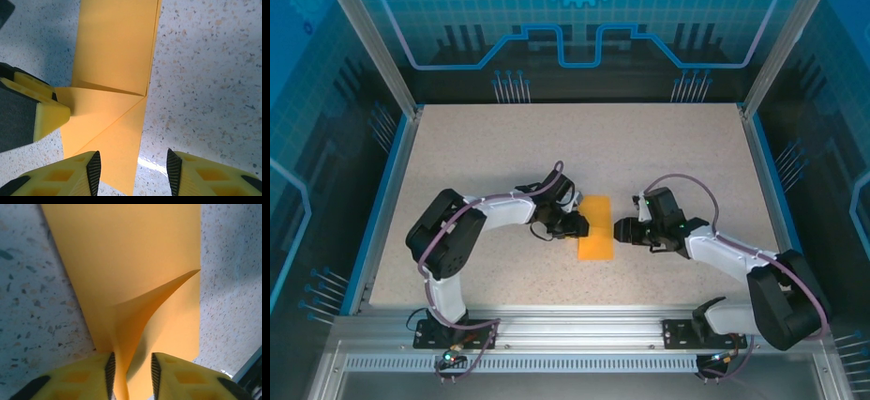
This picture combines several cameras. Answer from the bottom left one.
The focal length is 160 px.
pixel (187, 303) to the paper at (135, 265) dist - 6.3cm
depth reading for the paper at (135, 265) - 9.0cm
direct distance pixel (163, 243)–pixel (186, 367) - 7.1cm
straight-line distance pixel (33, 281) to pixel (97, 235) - 3.5cm
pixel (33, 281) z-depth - 6.5cm
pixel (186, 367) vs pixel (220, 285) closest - Pixel (186, 367)
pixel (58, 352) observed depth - 8.0cm
